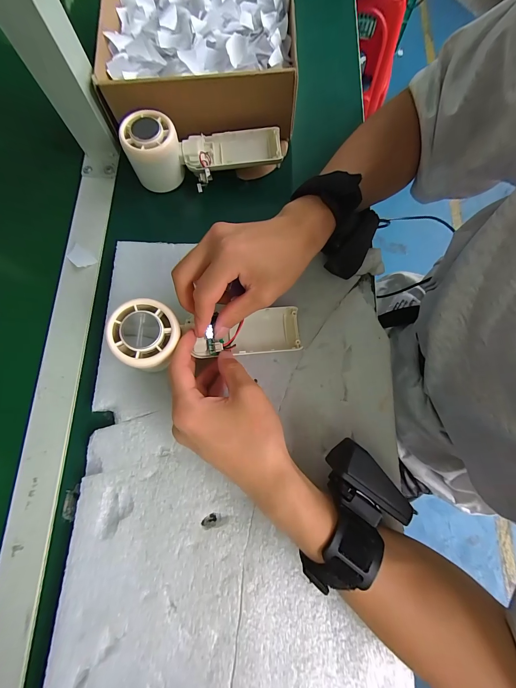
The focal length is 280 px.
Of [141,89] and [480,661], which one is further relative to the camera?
[141,89]

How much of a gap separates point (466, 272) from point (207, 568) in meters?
0.331

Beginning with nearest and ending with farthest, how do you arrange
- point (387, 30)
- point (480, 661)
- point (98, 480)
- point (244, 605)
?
1. point (480, 661)
2. point (244, 605)
3. point (98, 480)
4. point (387, 30)

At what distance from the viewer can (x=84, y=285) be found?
0.300 m

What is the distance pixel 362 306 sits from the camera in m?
0.286

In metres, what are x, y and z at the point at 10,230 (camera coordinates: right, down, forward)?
(-0.502, -0.229, 0.569)

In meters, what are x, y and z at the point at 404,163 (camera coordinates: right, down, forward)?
(0.148, -0.182, 0.284)

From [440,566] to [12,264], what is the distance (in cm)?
85.1

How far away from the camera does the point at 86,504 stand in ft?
0.801

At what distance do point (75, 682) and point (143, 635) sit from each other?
56mm

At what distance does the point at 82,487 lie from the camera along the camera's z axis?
0.247m

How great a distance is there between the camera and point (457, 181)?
0.959 feet

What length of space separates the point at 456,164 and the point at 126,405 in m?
0.401

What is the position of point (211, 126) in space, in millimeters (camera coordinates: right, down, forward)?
(-53, -250, 323)

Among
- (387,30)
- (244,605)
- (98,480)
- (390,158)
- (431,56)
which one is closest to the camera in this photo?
(244,605)

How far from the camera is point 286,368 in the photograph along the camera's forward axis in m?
0.274

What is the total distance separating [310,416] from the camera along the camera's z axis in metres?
0.261

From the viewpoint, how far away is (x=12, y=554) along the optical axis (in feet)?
0.795

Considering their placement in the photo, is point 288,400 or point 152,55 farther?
point 152,55

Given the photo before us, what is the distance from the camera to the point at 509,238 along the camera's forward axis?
0.692ft

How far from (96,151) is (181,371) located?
305 millimetres

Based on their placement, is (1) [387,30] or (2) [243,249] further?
(1) [387,30]
